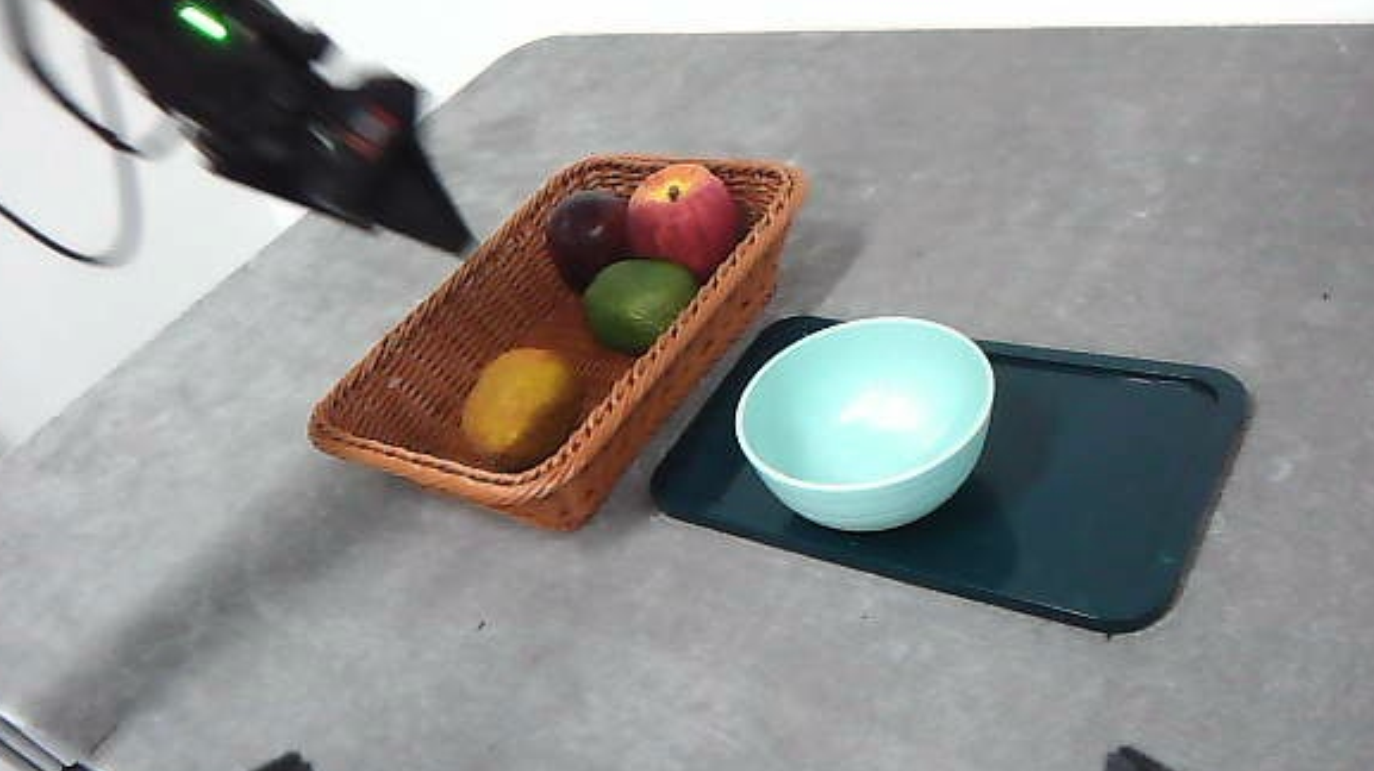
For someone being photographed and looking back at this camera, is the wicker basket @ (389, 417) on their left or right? Right.
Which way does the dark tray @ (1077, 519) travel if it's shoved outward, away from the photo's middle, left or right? Right.
